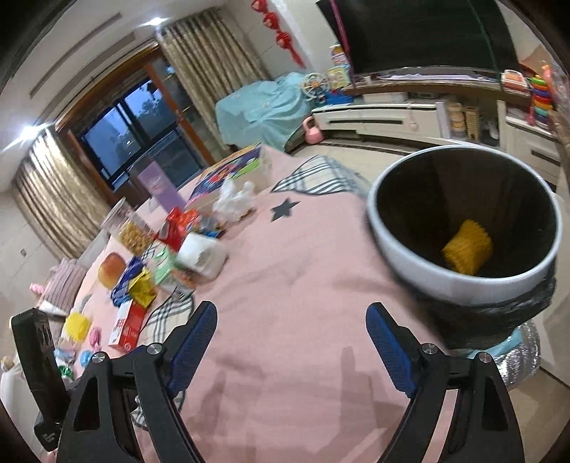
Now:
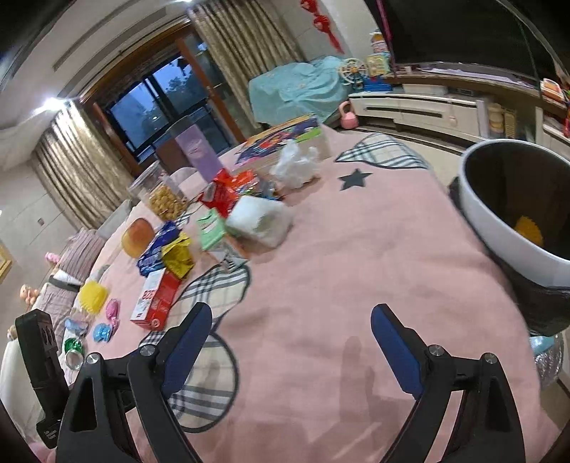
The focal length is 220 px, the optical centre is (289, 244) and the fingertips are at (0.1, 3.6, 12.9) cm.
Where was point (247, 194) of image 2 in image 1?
[192, 231]
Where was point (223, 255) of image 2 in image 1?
[173, 287]
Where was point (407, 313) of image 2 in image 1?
[306, 335]
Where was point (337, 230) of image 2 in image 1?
[261, 261]
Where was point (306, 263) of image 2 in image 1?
[235, 291]
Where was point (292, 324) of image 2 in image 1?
[222, 344]
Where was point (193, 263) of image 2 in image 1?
[155, 293]
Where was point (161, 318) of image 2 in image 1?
[132, 342]
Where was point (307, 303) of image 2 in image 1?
[234, 326]
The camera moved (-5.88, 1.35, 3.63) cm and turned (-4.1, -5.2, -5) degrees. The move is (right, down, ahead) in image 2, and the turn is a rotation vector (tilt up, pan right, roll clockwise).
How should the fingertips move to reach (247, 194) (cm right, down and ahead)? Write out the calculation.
In image 1: (192, 231)
Lens distortion: too large to triangulate
Estimated depth: about 28.5 cm
Right of the camera: about -5.6 cm
Down from the camera: about -6.7 cm
From the fingertips = (right, down, depth) - fingertips = (-5.6, -6.7, 28.5) - (0.1, 3.6, 12.9) = (-5.7, -10.3, 15.6) cm
Between the fingers? no
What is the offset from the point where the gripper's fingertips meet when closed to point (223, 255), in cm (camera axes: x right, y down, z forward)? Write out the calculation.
In image 1: (173, 287)
Lens distortion: too large to triangulate
Estimated depth: about 23.5 cm
Right of the camera: about -7.3 cm
Down from the camera: about 1.2 cm
From the fingertips = (right, down, depth) - fingertips = (-7.3, 1.2, 23.5) - (0.1, 3.6, 12.9) = (-7.4, -2.4, 10.6) cm
Between the fingers? no
